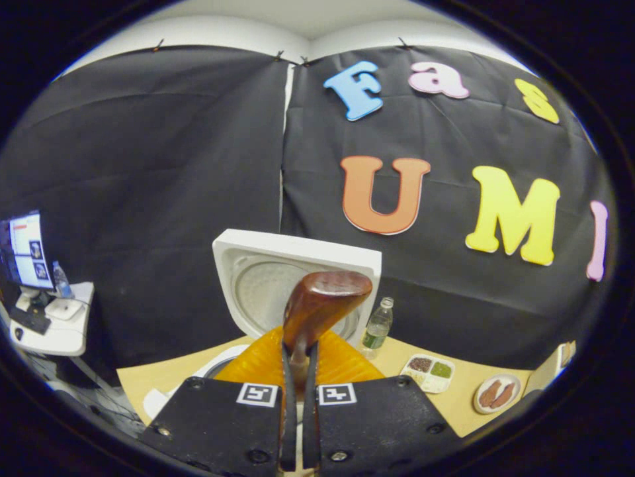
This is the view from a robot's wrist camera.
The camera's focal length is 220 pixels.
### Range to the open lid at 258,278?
267 mm

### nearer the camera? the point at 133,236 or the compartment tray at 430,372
the compartment tray at 430,372

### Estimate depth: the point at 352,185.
722 mm

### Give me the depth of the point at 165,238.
853 mm

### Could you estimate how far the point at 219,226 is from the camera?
826 mm

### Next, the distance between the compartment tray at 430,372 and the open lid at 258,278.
540 mm

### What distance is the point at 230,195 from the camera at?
794 mm

